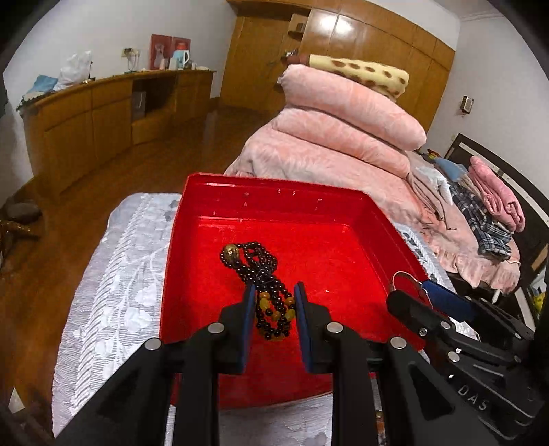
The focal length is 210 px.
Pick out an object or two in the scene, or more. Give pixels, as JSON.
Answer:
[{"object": "dark bead necklace", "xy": [260, 270]}, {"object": "wooden sideboard", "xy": [102, 113]}, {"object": "red plastic tray", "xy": [192, 219]}]

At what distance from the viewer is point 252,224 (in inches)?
11.07

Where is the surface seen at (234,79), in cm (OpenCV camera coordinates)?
(-69.0, -267.4, 288.9)

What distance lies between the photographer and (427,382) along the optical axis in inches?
1.67

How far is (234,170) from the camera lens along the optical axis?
704 millimetres

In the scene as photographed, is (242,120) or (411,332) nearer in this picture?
(411,332)

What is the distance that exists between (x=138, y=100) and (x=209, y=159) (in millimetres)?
822

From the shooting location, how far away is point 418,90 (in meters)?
2.036

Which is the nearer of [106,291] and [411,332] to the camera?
[106,291]

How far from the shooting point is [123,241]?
0.204 meters

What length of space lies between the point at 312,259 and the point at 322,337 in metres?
0.188

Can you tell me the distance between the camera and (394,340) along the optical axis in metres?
0.065

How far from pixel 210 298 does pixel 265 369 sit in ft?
0.280

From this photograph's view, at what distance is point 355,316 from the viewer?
0.690ft

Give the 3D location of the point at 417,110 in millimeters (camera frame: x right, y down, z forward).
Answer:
(2187, -1878, 2256)

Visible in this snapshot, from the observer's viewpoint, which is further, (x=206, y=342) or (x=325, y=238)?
(x=325, y=238)

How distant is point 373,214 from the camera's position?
275 millimetres

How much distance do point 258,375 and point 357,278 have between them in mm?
172
